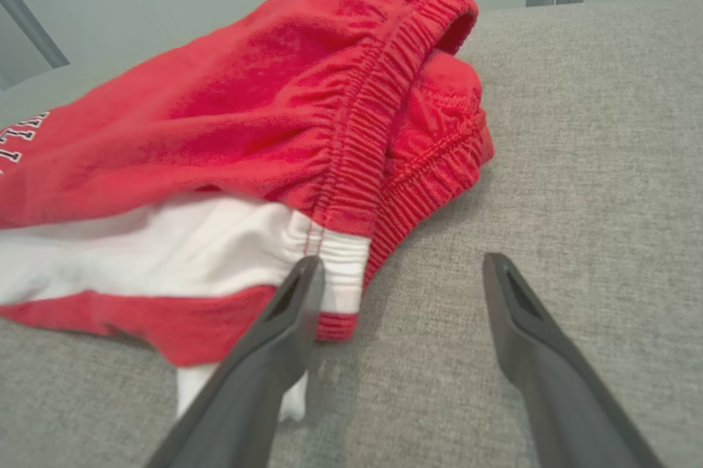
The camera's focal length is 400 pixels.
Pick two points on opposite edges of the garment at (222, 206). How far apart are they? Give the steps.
Real size ~ 20.0 cm
Edges: (2, 315), (478, 81)
Size in pixels = sqrt((478 - 2)**2 + (315 - 81)**2) = 530 px
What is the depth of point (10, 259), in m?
0.148
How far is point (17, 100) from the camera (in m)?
0.374
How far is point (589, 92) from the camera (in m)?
0.175
